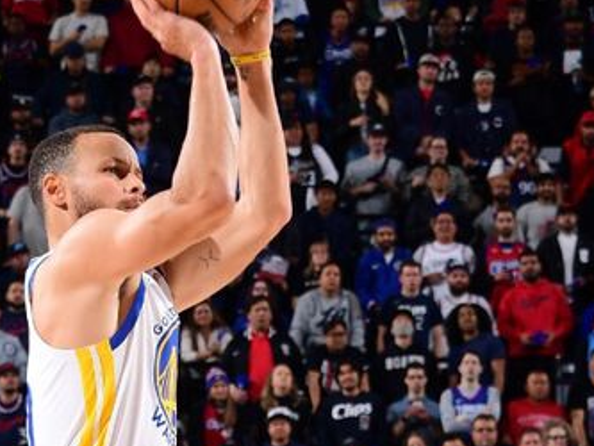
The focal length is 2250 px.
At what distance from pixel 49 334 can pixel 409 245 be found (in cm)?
1315

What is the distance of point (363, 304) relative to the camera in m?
18.6

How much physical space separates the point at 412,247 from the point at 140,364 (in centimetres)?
1300

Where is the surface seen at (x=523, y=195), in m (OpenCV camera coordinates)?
(1.95, -0.24, 19.51)

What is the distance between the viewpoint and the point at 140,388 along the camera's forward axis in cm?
605

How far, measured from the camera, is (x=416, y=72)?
815 inches

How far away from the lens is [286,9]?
69.9 feet

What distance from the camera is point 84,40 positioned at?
20.9 meters

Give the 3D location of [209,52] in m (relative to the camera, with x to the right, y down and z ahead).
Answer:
(-0.23, -0.44, 5.81)

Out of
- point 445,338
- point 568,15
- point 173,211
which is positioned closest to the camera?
point 173,211

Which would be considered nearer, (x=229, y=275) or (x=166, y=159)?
(x=229, y=275)

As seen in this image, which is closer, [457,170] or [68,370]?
[68,370]

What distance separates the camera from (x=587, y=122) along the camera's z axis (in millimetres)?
19995

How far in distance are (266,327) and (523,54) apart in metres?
4.64

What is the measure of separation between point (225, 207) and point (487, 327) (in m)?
12.4

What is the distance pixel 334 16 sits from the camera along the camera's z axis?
68.1ft

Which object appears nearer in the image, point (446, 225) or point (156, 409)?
point (156, 409)

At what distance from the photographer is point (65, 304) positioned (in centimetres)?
590

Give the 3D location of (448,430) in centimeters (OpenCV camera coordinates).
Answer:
(115, 158, 1723)

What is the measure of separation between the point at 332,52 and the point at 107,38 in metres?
2.14

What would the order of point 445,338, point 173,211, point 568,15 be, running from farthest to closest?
1. point 568,15
2. point 445,338
3. point 173,211

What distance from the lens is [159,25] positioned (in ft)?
19.5

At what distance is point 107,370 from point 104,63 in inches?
597
